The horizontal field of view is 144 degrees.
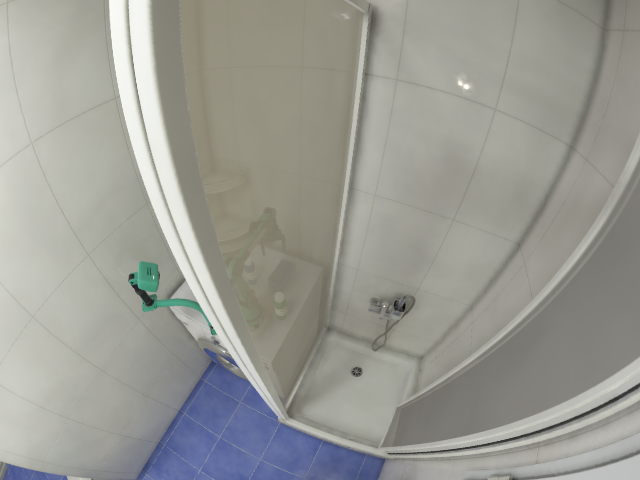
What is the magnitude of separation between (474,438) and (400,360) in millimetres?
1224

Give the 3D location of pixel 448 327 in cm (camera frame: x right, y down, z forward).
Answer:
(72.5, 49.4, 125.6)

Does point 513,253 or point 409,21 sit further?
point 513,253

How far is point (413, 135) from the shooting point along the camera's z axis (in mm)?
736

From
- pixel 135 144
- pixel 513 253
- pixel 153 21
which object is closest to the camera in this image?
pixel 153 21

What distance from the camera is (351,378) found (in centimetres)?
151.2

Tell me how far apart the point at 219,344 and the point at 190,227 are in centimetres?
109.8

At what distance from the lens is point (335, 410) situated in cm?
134.6

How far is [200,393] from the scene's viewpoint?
145.3cm

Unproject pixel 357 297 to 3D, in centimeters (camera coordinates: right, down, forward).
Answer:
(20.9, 32.0, 138.5)

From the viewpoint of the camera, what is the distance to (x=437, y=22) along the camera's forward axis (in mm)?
474

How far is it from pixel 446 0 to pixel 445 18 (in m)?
0.060

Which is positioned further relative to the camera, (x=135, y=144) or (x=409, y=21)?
(x=409, y=21)

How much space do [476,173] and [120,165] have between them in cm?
121.5

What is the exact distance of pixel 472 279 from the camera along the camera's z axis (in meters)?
0.991

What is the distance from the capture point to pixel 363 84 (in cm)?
68.4

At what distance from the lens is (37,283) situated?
0.432 metres

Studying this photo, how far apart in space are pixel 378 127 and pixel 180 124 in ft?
2.417

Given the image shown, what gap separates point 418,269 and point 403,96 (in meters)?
0.732

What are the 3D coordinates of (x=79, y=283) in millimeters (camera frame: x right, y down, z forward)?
(-844, 153, 603)

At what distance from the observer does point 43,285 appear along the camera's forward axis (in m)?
0.455

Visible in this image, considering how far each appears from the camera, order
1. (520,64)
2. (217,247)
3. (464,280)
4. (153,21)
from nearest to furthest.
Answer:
(153,21)
(217,247)
(520,64)
(464,280)

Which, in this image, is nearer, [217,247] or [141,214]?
[217,247]
